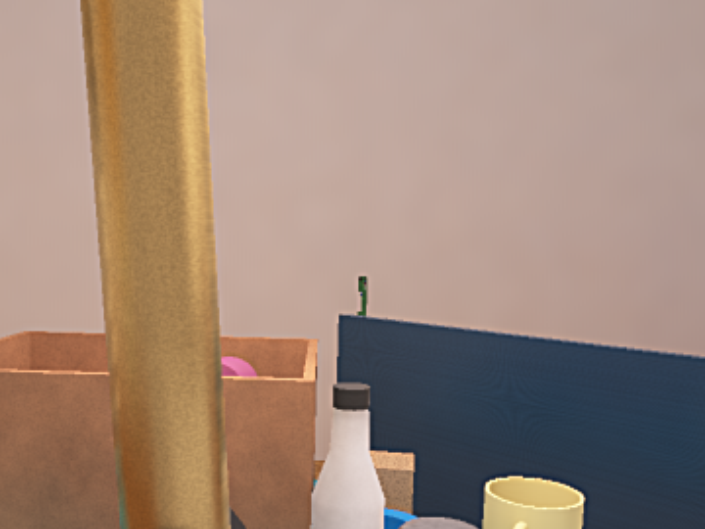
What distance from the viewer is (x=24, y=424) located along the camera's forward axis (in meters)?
0.646

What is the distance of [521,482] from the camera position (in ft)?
2.482

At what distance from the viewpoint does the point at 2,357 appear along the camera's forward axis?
0.845m

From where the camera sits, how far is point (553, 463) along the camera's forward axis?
1098 millimetres

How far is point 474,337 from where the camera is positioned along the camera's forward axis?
119.6 cm

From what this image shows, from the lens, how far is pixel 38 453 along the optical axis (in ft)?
2.122

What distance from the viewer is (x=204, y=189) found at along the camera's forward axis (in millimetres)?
410

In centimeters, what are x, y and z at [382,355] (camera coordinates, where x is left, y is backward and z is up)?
(-5.5, -133.2, -17.0)

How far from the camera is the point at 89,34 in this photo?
394 millimetres

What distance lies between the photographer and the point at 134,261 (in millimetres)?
387

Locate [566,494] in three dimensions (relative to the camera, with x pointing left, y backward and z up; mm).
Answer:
(-215, -734, -233)
